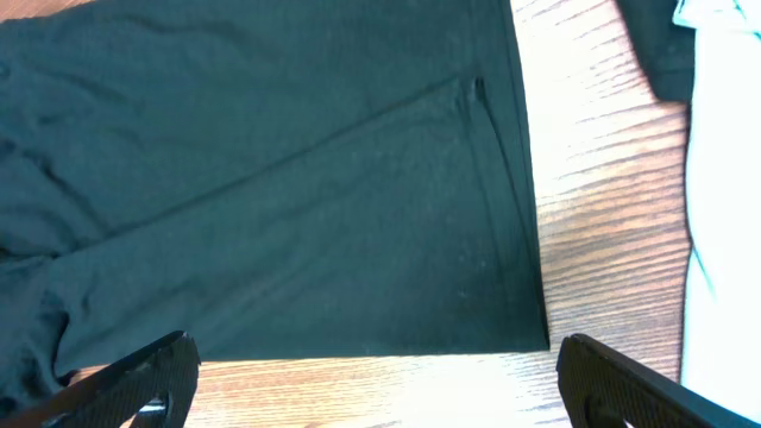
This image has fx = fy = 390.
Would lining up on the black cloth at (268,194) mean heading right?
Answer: No
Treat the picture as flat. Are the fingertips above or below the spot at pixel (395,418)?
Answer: Above
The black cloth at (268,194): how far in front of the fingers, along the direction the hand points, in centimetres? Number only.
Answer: 20.2
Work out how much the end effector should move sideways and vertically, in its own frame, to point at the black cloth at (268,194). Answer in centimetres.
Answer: left 8.5 and down 3.9
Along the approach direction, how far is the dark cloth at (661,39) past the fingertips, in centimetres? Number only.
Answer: 14.6
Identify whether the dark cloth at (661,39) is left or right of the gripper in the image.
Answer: right
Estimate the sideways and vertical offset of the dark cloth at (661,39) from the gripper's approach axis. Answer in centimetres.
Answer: right 14.6 and up 7.0
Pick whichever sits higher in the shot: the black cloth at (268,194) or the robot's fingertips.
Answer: The black cloth at (268,194)
